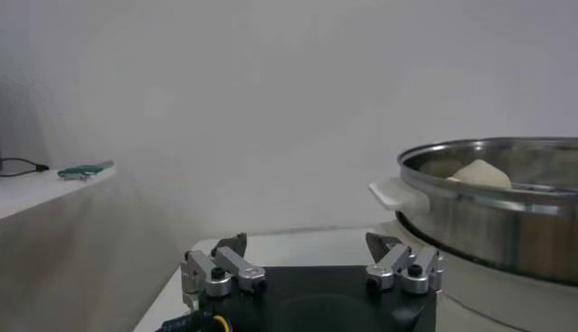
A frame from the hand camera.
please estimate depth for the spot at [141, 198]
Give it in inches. I'd estimate 27.8 inches.
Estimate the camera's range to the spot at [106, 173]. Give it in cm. Approximately 55.2 centimeters.
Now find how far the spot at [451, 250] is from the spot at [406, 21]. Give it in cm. Just about 49.8 centimeters.
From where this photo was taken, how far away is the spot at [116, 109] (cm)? Looks like 66.0 centimeters.
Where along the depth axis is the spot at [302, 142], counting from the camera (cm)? I'd estimate 66.1 centimeters.
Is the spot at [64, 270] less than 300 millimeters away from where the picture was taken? No
